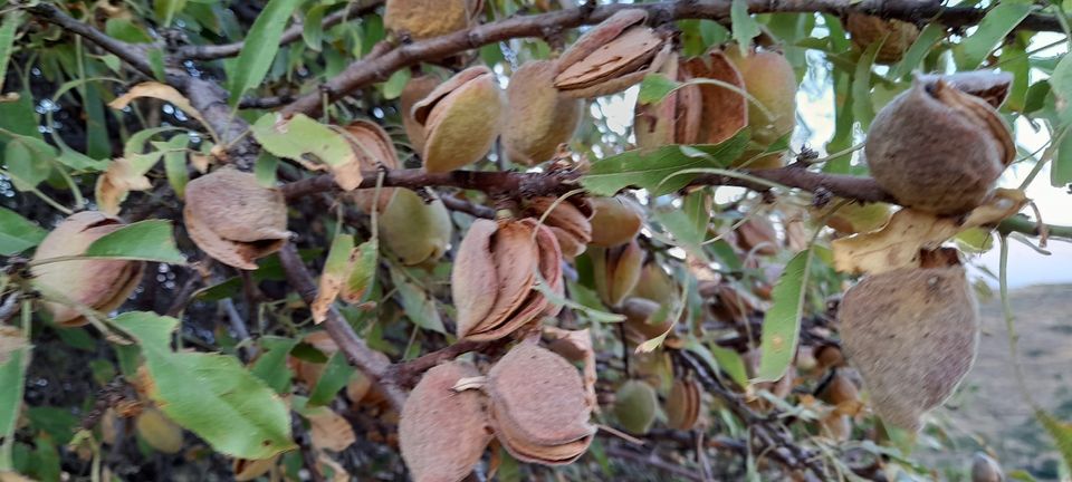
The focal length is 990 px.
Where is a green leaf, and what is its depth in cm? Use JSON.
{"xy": [210, 392], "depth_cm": 26.4}
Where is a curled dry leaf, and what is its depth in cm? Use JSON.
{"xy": [916, 235], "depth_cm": 22.8}
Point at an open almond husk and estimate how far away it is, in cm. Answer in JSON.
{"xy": [911, 337], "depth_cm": 23.2}
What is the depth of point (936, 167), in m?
0.213
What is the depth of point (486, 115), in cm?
28.5
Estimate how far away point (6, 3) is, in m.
0.347
